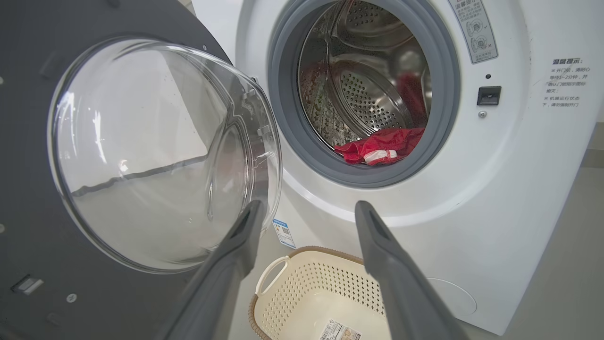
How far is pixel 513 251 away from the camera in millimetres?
302

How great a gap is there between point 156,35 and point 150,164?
14.3 centimetres

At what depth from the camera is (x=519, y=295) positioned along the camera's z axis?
32.6 cm

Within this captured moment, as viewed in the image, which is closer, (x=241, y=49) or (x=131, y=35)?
(x=131, y=35)

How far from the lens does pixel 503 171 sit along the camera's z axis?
0.265 meters

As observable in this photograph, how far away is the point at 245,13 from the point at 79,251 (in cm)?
39.6

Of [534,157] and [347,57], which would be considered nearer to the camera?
[534,157]

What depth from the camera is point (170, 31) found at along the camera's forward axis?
260mm

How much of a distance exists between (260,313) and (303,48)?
521mm

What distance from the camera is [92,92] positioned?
0.184 m

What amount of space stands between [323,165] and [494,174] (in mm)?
275

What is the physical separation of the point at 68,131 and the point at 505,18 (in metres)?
0.397

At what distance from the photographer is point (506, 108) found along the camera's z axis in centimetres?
24.8

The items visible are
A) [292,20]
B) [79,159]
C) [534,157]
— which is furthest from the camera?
[292,20]

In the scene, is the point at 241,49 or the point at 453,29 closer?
the point at 453,29

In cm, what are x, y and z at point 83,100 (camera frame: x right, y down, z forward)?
(-17.4, -5.6, 17.9)

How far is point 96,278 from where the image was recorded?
184mm

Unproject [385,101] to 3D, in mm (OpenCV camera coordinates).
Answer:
(245, -196, 657)

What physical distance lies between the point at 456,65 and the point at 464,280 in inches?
13.46

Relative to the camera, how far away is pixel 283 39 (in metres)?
0.378

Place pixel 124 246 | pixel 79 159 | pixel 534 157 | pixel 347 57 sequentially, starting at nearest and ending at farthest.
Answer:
1. pixel 79 159
2. pixel 124 246
3. pixel 534 157
4. pixel 347 57

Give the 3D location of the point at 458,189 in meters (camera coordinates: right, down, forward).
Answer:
(0.224, 0.028, 0.320)

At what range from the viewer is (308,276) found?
21.86 inches
